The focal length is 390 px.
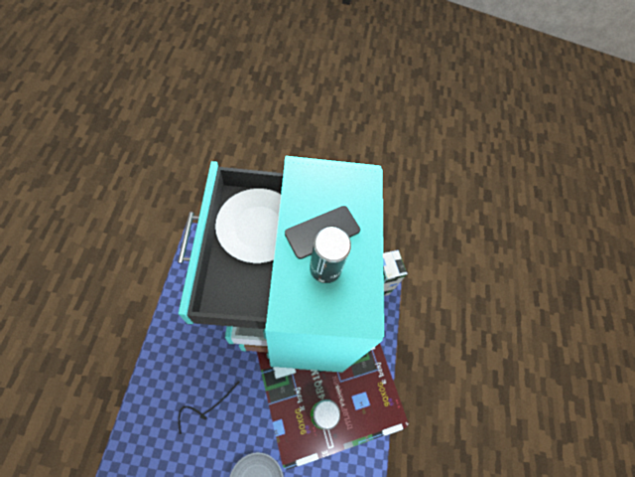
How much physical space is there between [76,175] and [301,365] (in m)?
1.90

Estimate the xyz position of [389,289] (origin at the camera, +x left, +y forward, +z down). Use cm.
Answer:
(-23.2, 125.9, 16.5)

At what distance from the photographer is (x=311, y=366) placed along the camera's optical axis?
1.12 m

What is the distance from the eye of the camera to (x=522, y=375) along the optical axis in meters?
1.99

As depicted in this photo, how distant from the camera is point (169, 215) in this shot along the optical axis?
219.1 centimetres

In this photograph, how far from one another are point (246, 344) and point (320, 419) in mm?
288

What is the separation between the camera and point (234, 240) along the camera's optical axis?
0.89m

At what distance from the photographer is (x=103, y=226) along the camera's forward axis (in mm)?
2128

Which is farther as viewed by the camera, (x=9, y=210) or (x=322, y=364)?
(x=9, y=210)

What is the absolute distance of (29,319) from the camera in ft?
6.20

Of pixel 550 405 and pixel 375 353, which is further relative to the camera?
pixel 550 405

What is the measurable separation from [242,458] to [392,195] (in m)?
1.71

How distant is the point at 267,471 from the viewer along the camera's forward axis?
1073 millimetres

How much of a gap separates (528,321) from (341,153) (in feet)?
4.74

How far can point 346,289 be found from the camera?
2.538 ft

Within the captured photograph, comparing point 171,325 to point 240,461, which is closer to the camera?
point 240,461

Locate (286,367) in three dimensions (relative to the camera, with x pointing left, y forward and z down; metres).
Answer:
(0.095, 1.179, 0.389)
